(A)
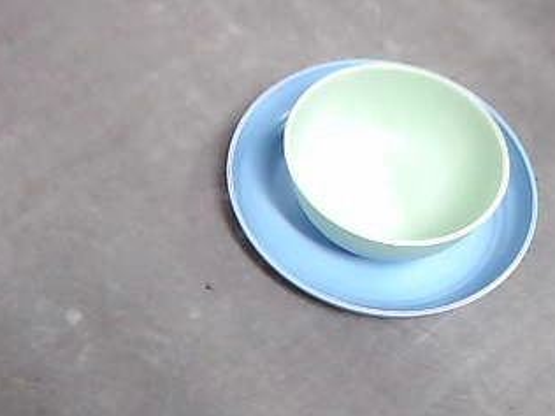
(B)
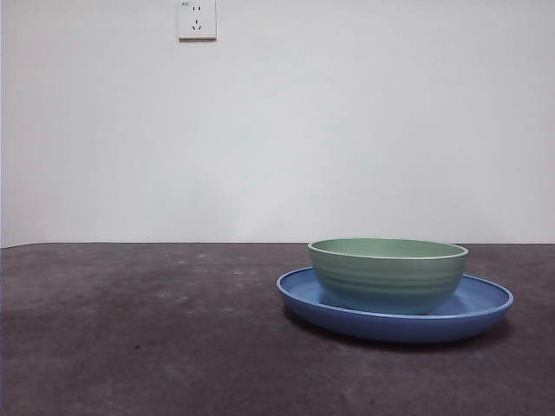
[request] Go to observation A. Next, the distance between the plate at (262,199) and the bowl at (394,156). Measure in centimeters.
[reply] 10.2 centimeters
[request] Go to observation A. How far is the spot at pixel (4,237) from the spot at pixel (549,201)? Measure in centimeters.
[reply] 35.5 centimeters
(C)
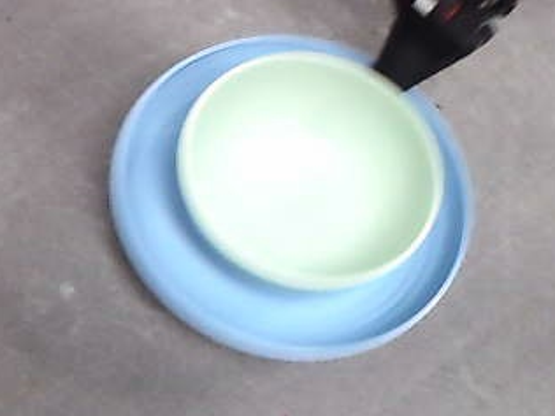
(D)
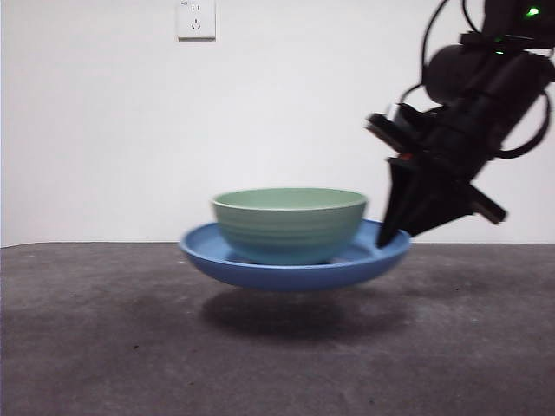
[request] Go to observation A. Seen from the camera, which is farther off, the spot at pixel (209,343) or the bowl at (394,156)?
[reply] The bowl at (394,156)
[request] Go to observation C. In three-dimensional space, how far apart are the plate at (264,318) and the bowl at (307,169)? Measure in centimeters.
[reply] 10.5 centimeters
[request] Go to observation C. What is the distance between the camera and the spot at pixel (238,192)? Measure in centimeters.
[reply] 47.2 centimeters
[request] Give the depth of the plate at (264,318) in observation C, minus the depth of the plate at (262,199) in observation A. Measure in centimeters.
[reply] -7.5 centimeters
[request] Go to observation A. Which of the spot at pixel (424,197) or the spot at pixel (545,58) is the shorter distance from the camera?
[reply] The spot at pixel (424,197)
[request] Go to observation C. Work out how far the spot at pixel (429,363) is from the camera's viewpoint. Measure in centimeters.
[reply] 46.3 centimeters
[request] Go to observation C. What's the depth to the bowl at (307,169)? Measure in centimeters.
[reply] 49.2 centimeters
